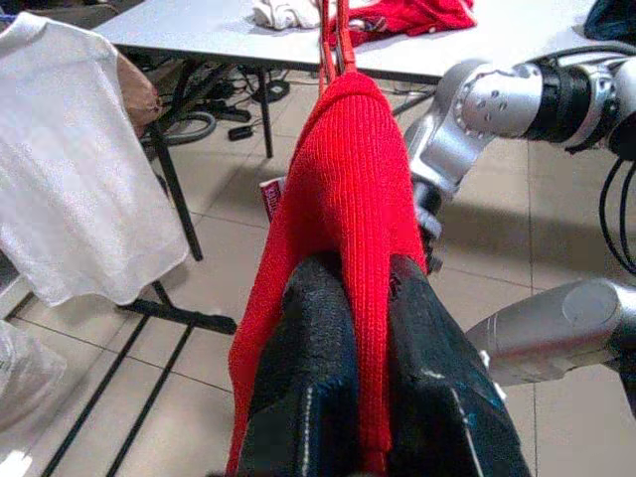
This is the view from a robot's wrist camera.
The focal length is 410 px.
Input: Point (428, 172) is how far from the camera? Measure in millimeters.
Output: It's about 324 millimeters away.
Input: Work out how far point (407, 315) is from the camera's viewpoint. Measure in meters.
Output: 0.063 meters from the camera.
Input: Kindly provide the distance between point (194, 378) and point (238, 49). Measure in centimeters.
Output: Around 71.3 centimeters, point to point.
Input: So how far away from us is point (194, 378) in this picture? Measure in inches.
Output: It's about 37.0 inches away.
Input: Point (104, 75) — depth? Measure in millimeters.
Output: It's roughly 651 millimeters from the lens.
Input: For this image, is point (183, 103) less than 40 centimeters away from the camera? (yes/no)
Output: no
